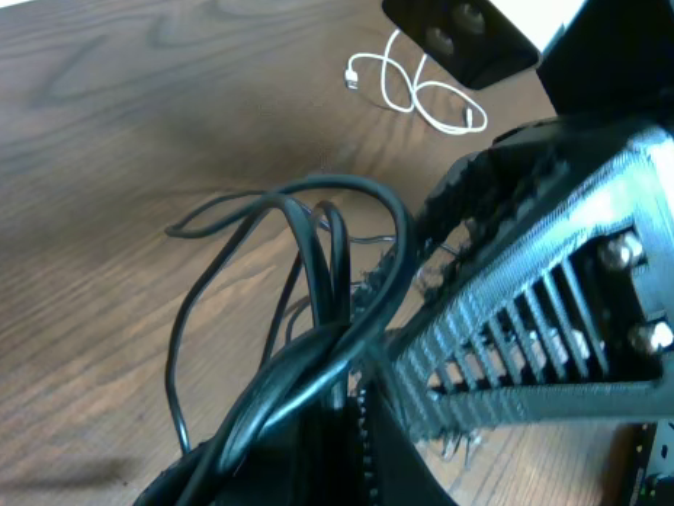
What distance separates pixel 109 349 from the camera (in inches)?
13.24

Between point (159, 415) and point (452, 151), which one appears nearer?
point (159, 415)

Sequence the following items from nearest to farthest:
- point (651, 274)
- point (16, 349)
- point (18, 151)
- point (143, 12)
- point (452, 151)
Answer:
point (651, 274), point (16, 349), point (18, 151), point (143, 12), point (452, 151)

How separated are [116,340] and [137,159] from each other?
0.540ft

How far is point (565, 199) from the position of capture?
0.09 metres

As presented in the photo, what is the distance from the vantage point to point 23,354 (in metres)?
0.31

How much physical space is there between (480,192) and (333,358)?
0.08 metres

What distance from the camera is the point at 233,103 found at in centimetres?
48.6

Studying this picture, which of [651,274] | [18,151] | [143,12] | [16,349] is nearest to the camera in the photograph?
[651,274]

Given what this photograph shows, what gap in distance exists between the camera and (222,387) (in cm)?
35.5

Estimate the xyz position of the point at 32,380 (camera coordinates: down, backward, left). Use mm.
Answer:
(84, -309, 202)

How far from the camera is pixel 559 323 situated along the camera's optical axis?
4.06 inches

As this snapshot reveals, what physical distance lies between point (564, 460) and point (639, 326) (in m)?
0.42

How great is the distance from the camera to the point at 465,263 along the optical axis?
0.10 meters

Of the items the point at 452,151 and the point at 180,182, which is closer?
the point at 180,182

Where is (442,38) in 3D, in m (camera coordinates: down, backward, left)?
(-0.061, -0.133, -0.030)

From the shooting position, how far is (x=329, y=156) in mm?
505

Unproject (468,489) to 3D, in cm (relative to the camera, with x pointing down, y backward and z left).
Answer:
(19.9, -39.7, -11.1)

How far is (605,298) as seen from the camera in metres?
0.10

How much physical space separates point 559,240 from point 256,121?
43.7 cm

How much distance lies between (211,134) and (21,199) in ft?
0.57

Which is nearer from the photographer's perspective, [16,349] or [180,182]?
[16,349]

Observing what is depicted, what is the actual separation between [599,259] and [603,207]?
0.01m
